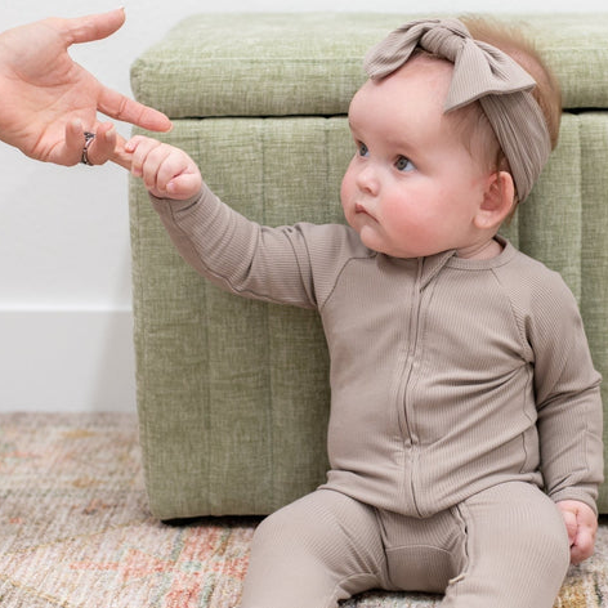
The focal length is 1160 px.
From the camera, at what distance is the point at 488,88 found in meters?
1.07

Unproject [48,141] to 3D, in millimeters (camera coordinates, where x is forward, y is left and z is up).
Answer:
(1248, 272, 174)

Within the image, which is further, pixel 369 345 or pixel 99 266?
pixel 99 266

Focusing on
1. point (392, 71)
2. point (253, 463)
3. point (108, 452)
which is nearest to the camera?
point (392, 71)

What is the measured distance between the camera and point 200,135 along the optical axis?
1.25m

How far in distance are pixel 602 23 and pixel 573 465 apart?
1.80ft

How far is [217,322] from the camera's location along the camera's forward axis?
51.2 inches

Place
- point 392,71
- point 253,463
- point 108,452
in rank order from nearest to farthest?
point 392,71 < point 253,463 < point 108,452

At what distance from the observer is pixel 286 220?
1278 millimetres

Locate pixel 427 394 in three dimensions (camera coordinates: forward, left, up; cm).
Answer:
(118, -12, -9)

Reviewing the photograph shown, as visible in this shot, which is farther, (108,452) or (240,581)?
(108,452)

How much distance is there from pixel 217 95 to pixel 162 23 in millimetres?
489

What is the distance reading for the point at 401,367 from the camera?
46.9 inches

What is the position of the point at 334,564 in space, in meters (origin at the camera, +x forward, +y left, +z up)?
(1.15, -0.03, -0.26)

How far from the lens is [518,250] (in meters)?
1.27

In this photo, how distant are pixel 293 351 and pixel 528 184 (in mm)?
328

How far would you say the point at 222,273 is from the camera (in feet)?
3.96

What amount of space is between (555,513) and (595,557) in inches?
6.3

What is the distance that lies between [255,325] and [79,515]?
0.33 m

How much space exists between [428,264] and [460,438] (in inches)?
7.1

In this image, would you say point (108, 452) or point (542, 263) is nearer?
point (542, 263)

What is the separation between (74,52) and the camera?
1684mm

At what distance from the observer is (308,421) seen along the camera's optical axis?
52.4 inches
